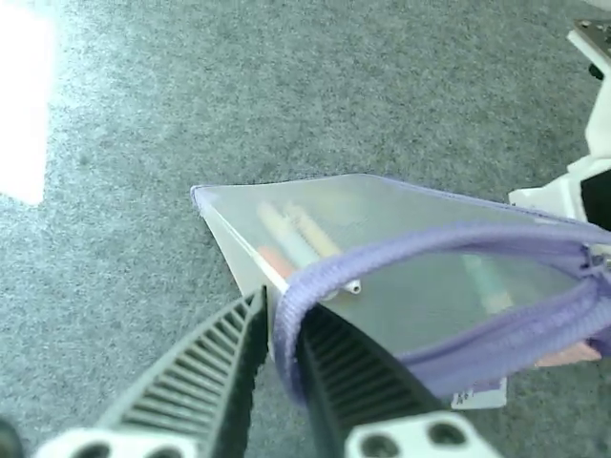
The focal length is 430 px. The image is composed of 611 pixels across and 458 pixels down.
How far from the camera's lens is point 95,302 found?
10.80 inches

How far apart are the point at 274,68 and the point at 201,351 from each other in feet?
0.96

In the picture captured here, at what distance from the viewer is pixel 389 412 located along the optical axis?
83mm

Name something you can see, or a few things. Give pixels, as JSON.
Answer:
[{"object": "translucent pouch", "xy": [410, 239]}]

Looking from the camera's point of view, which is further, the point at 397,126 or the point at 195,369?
the point at 397,126

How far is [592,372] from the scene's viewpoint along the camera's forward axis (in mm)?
297

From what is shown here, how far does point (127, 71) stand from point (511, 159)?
308mm

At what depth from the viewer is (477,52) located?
0.38m

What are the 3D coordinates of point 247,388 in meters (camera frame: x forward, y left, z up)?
(0.105, 0.014, -0.039)

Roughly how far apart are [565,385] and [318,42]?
12.49 inches

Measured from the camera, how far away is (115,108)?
0.32 m

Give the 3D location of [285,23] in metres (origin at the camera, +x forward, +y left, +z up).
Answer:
(0.364, 0.015, 0.173)

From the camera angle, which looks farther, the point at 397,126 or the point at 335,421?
the point at 397,126

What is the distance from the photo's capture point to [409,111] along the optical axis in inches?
13.77

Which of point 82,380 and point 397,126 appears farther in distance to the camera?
point 397,126

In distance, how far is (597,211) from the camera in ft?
0.76

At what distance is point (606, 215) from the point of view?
0.23 meters

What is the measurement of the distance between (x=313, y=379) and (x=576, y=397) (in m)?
0.28
